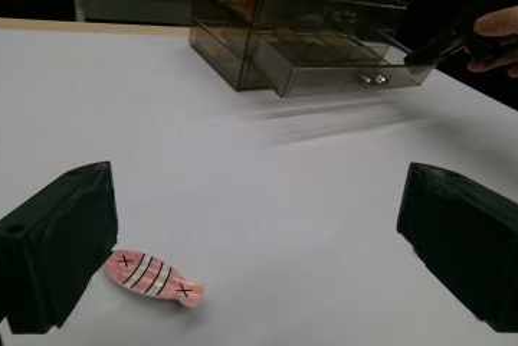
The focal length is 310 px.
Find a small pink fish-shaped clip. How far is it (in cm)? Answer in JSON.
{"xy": [134, 270], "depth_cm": 15.5}
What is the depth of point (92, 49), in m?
0.346
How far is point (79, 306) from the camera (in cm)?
14.1
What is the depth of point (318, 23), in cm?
33.6
